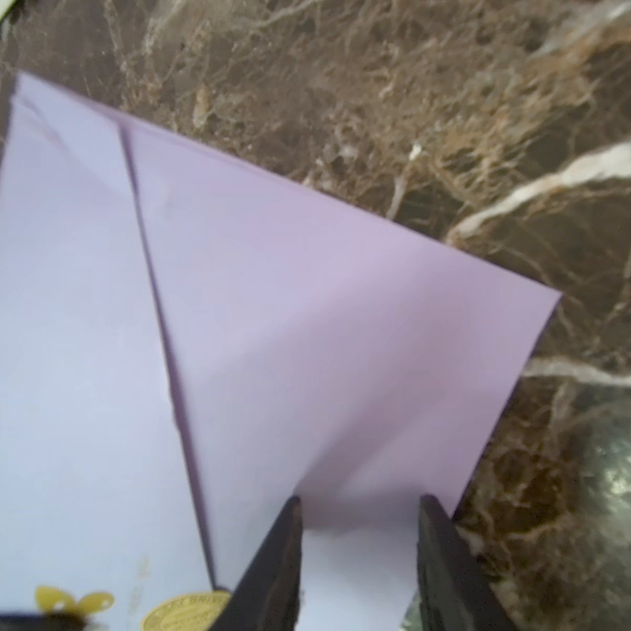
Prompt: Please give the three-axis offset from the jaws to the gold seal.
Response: 0.052 m left / 0.039 m down / 0.001 m back

